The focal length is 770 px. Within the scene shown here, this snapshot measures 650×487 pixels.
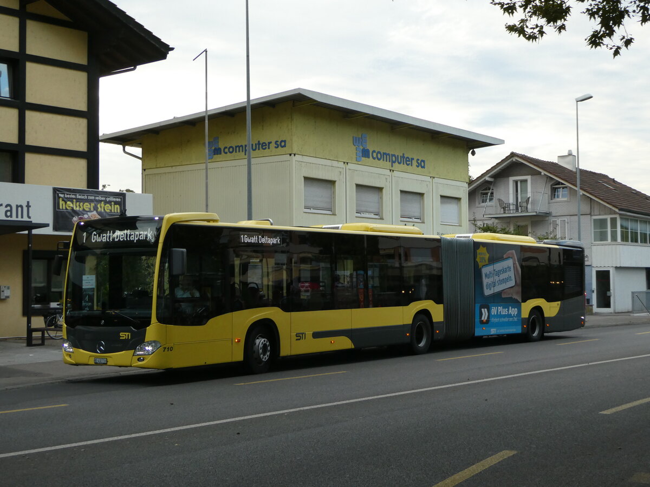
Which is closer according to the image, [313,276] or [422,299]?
[313,276]

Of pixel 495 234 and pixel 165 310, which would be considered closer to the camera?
pixel 165 310

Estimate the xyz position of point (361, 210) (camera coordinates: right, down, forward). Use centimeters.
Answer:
(145, -132, 3102)

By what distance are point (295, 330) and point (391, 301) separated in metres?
3.36

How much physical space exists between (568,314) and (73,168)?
1600 centimetres

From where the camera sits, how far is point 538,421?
347 inches

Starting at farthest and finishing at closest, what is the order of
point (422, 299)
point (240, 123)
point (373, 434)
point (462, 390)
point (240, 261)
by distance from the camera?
1. point (240, 123)
2. point (422, 299)
3. point (240, 261)
4. point (462, 390)
5. point (373, 434)

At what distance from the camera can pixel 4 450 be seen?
7.39 metres

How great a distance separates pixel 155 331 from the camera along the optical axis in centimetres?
1266

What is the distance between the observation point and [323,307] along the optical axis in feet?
52.1

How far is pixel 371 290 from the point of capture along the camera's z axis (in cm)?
1719

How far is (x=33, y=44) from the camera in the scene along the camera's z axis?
2267cm

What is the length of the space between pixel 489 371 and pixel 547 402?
3961mm

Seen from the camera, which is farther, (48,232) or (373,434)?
(48,232)

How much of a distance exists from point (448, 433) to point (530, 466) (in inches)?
57.5

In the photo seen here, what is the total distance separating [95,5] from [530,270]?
600 inches

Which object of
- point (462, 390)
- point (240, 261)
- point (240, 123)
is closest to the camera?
point (462, 390)

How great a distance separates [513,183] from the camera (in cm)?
5319

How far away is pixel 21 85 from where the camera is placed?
72.9ft

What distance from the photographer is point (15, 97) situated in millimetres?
22328

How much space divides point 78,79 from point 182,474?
1976cm

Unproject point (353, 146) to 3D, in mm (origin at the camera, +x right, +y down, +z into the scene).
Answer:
(1122, -3814, 30438)

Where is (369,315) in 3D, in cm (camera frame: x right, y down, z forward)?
(99, 159, 1706)
